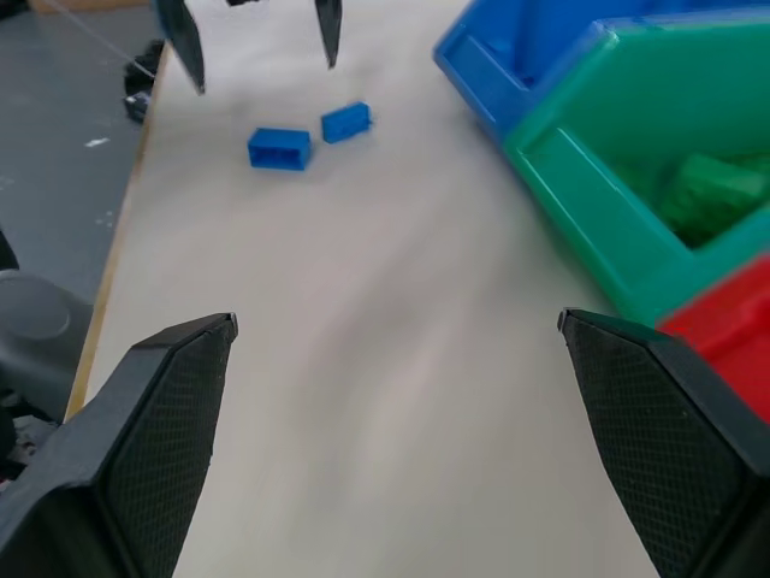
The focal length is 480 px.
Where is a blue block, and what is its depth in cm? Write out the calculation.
Position in the image: (282, 149)
Opposite edges: (248, 147), (310, 151)
Size in pixels = √((310 − 248)² + (151 − 147)²) = 62 px
Real size ≈ 3.4 cm
Depth = focal length × real size / size in pixels = 480 × 3.4 / 62 = 26.3 cm
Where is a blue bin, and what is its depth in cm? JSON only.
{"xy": [511, 77], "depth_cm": 24.6}
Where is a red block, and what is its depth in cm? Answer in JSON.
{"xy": [726, 324], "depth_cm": 14.0}
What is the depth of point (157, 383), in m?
0.066
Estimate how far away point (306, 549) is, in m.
0.139
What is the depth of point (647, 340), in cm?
7.6
